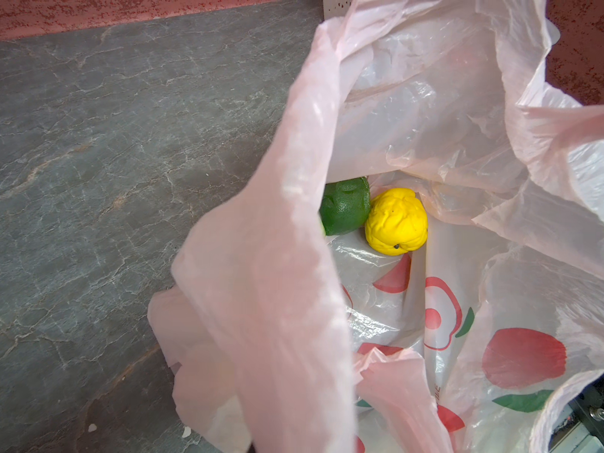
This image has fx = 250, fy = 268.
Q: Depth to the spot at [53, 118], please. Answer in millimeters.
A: 337 millimeters
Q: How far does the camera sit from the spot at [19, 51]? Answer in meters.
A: 0.379 meters
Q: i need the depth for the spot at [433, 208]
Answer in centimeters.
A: 28.7 centimeters
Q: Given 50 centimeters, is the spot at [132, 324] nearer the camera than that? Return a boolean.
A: True
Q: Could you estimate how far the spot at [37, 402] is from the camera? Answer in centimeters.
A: 21.4 centimeters
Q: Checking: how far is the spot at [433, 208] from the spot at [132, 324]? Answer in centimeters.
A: 33.6 centimeters
